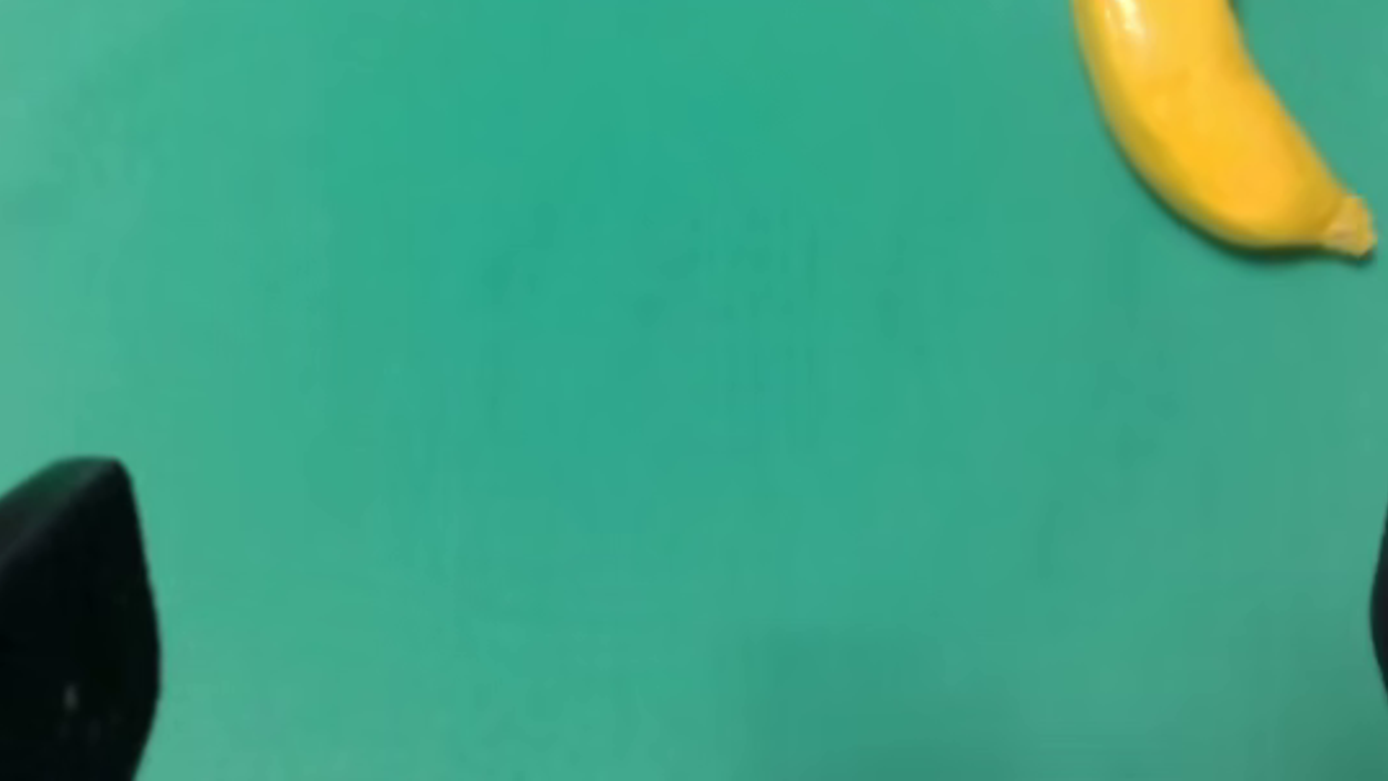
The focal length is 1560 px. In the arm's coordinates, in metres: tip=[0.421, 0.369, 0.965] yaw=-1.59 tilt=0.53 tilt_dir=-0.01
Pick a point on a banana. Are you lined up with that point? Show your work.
Banana: at (1188, 104)
Going straight down, the gripper lands at: (721, 431)
Gap right in the picture ~ 0.100 m
Gap up in the picture ~ 0.069 m
Picture right, in the arm's axes = (cos(yaw), sin(yaw)) = (cos(-1.59), sin(-1.59)) = (-0.019, -1.000)
Picture up, in the arm's axes = (-sin(yaw), cos(yaw)) = (1.000, -0.019)
Move = gap right * picture right + gap up * picture up = 0.100 * (-0.019, -1.000) + 0.069 * (1.000, -0.019) = (0.067, -0.101) m
Goal = tip + move = (0.421, 0.369) + (0.067, -0.101) = (0.488, 0.268) m
Length of the move = sqrt(0.067**2 + (-0.101)**2) = 0.121 m
Lined up (within 0.02 m)? 0.121 >= 0.02, so no
